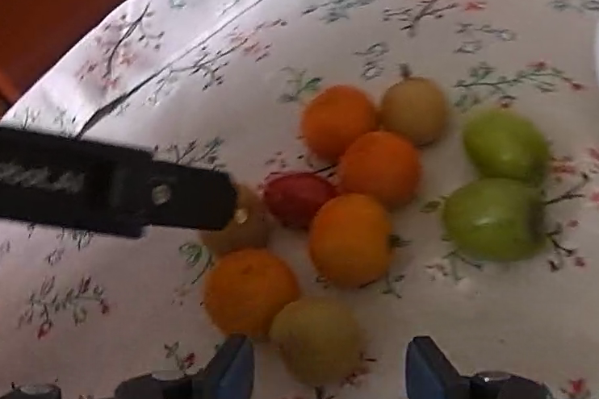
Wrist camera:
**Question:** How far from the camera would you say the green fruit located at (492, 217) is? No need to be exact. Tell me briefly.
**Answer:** Relative to the camera, the green fruit located at (492, 217) sits at a depth of 0.18m.

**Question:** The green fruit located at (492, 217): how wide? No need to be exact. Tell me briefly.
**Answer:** The green fruit located at (492, 217) has a width of 0.03m.

